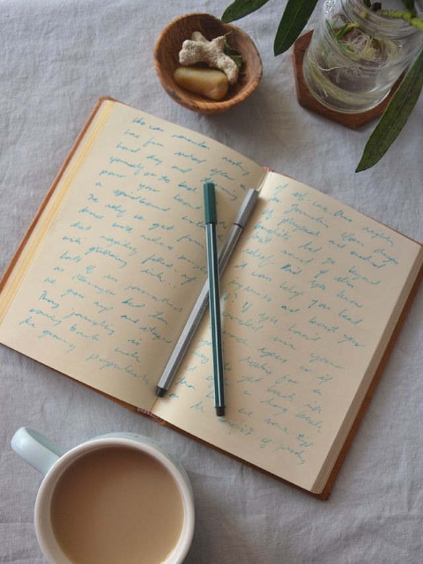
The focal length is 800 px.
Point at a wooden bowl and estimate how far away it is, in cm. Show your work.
Position in the image: (209, 32)
Endpoints: (158, 39), (256, 85)
Size in the image = sqrt((256 - 158)^2 + (85 - 39)^2) = 108 px
Actual size: about 8.0 cm
Depth = focal length * actual size / size in the image = 800 * 8.0 / 108 = 59.3 cm
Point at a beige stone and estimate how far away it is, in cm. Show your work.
Position in the image: (202, 81)
Endpoints: (173, 73), (227, 88)
Size in the image = sqrt((227 - 173)^2 + (88 - 73)^2) = 56 px
Actual size: about 4.1 cm
Depth = focal length * actual size / size in the image = 800 * 4.1 / 56 = 58.6 cm
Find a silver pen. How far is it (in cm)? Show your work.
Position in the image: (203, 295)
Endpoints: (158, 397), (255, 190)
Size in the image = sqrt((255 - 158)^2 + (397 - 190)^2) = 229 px
Actual size: about 16.2 cm
Depth = focal length * actual size / size in the image = 800 * 16.2 / 229 = 56.6 cm
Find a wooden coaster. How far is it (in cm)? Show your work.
Position in the image: (322, 109)
Endpoints: (294, 67), (371, 120)
Size in the image = sqrt((371 - 294)^2 + (120 - 67)^2) = 93 px
Actual size: about 7.0 cm
Depth = focal length * actual size / size in the image = 800 * 7.0 / 93 = 60.2 cm
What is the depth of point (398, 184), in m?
0.60
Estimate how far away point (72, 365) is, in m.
0.56
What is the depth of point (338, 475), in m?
0.57
